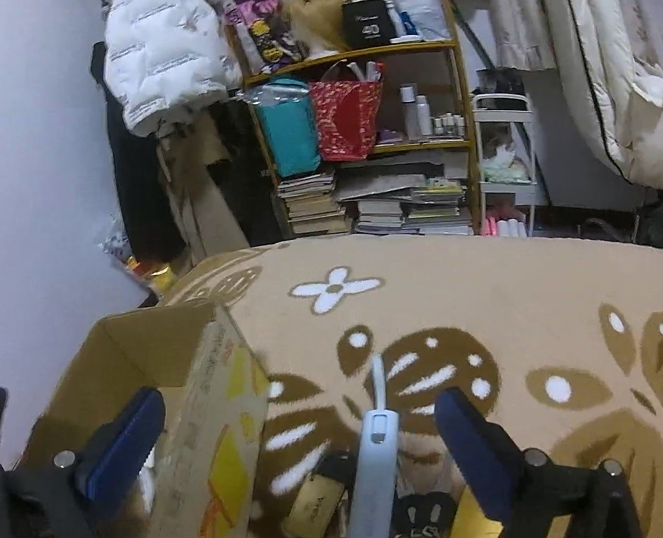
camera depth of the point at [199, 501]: 13.0 centimetres.
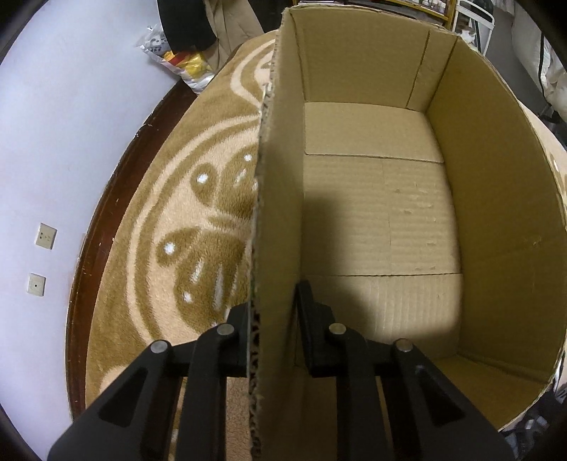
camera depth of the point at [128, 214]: 22.0 centimetres.
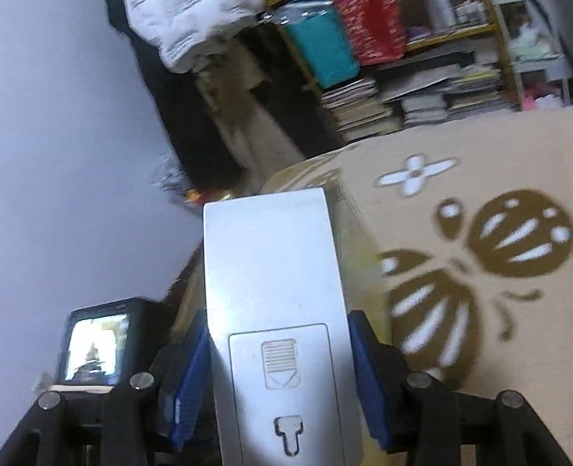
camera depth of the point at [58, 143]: 87.8 centimetres.
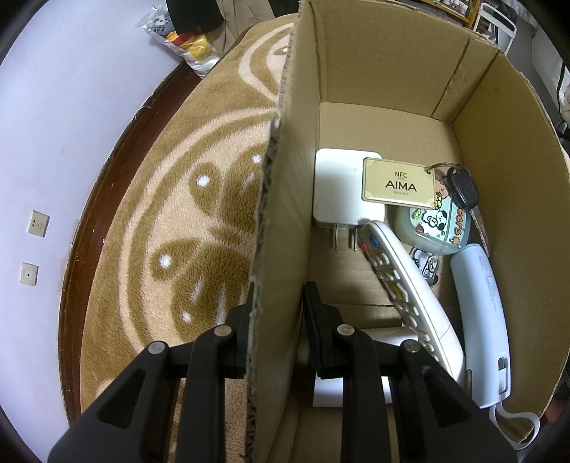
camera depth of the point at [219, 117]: 20.1 centimetres.
